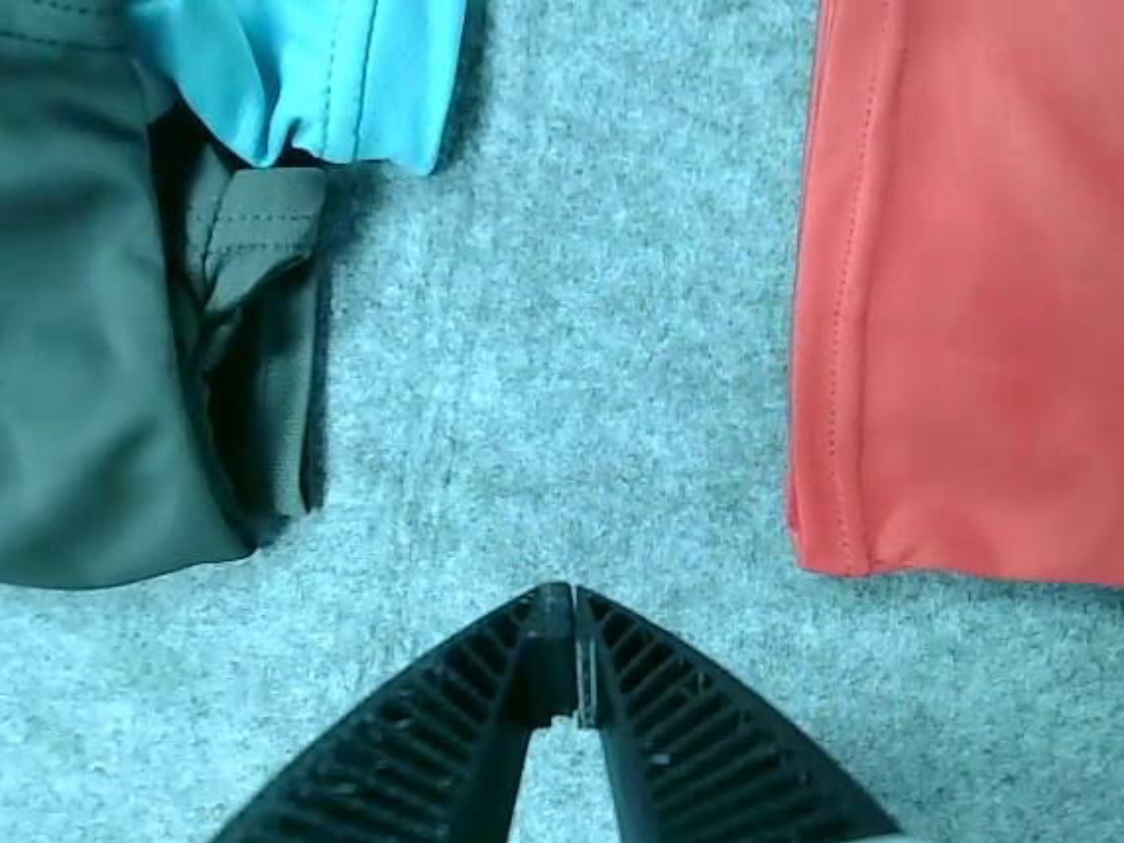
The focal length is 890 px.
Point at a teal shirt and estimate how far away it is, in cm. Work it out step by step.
Position in the image: (315, 69)
Edge pixels: (178, 86), (451, 86)
Apparent size = 451 - 178 = 273 px
Physical size ≈ 5.6 cm
Depth = focal length * physical size / apparent size = 890 * 5.6 / 273 = 18.3 cm
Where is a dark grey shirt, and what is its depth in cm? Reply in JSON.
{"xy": [99, 337], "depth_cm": 18.5}
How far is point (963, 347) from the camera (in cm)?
20.4
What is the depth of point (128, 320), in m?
0.19
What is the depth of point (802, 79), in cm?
20.7
